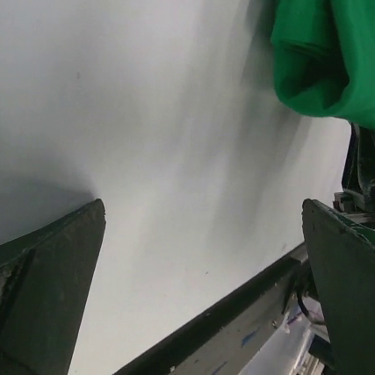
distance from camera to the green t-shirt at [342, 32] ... 18.7 cm
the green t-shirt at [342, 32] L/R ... right
